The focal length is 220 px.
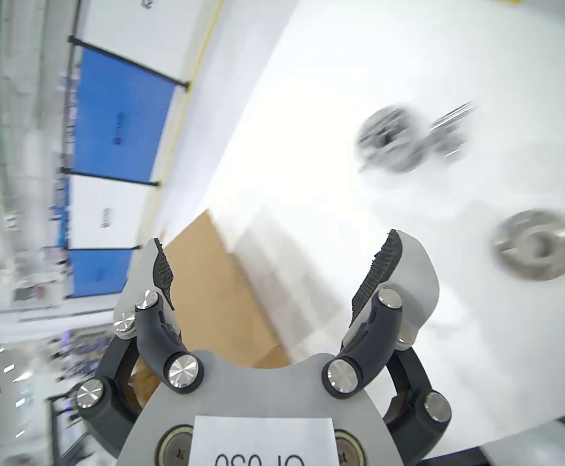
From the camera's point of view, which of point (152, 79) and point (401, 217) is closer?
point (401, 217)

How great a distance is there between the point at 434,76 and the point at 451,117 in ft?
0.170

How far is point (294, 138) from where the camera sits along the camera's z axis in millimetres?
354

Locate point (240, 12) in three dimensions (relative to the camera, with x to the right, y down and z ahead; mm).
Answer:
(-349, -1855, 1616)

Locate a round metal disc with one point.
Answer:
(531,242)

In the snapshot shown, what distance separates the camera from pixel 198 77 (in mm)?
2187

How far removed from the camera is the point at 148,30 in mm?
1814

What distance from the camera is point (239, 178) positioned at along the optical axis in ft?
1.534

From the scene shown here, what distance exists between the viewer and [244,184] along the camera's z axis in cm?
45.2

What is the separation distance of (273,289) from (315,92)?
0.332 metres

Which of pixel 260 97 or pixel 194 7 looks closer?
pixel 260 97

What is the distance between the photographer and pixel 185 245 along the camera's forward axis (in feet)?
1.056

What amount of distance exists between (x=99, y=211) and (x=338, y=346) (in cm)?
379.9

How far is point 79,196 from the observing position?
261.7 cm

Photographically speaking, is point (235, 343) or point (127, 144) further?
point (127, 144)

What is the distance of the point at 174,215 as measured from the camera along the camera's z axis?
8.529 feet

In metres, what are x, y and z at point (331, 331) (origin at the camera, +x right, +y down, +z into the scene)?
(0.064, 0.134, 0.298)

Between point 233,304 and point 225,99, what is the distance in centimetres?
202.3
